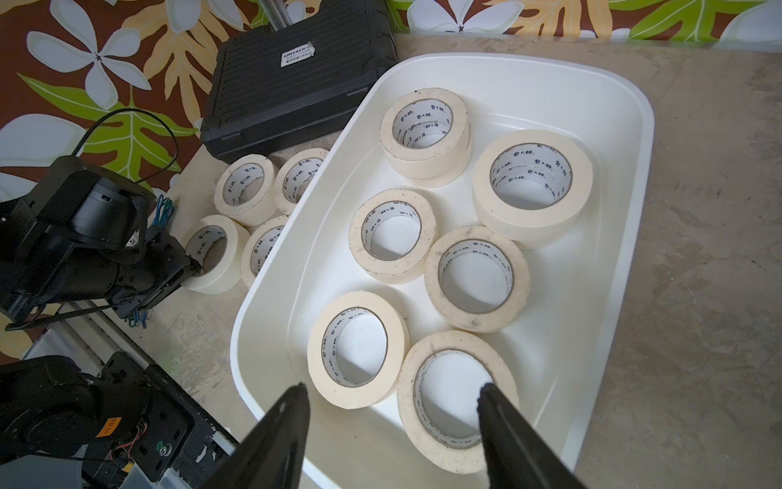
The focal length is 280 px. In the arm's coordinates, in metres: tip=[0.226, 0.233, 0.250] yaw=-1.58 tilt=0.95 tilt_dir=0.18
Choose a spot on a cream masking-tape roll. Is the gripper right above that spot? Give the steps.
Cream masking-tape roll: at (533, 168)
Going straight down, the gripper lands at: (445, 393)
Offset right in the image ≈ 0.133 m
Offset up in the image ≈ 0.238 m
Image right, in the arm's axes = (cos(yaw), sin(yaw)) = (cos(-1.58), sin(-1.58)) = (-0.009, -1.000)
Image up, in the arm's axes = (-sin(yaw), cos(yaw)) = (1.000, -0.009)
Move = offset right × image right + offset up × image up = 0.133 × (-0.009, -1.000) + 0.238 × (1.000, -0.009) = (0.237, -0.135) m
Goal = tip + move = (0.226, 0.233) + (0.237, -0.135) = (0.463, 0.098) m
Distance to move = √(0.237² + (-0.135)²) = 0.273 m
Lined up (within 0.02 m)? 0.273 ≥ 0.02, so no
